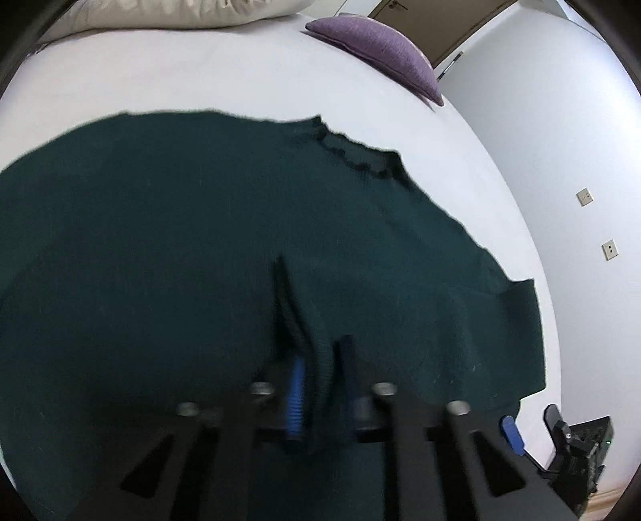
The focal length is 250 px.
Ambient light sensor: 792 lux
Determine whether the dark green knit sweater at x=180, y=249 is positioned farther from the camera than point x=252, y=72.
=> nope
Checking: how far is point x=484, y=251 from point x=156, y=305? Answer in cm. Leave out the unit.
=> 34.6
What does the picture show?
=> A gripper is over a dark green garment spread on a white bed, with pillows and a white wall behind it.
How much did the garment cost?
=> The photo can't tell me that.
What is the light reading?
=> 792 lux
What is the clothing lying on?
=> It is lying on a bed with a white cover.
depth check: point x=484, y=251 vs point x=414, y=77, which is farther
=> point x=414, y=77
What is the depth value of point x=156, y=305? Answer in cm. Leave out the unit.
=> 9.7
